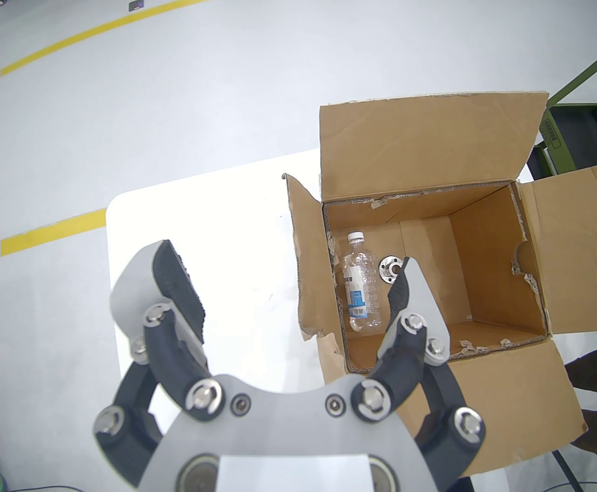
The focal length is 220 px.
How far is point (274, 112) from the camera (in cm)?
123.6
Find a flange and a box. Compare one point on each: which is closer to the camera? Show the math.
Flange: pixel (391, 269), depth: about 45.5 cm
Box: pixel (471, 392), depth: about 25.7 cm
Depths: 25.7 < 45.5
Closer: box
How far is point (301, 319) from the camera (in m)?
0.188
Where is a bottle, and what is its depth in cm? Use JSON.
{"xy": [361, 289], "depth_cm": 40.9}
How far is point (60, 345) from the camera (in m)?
1.029
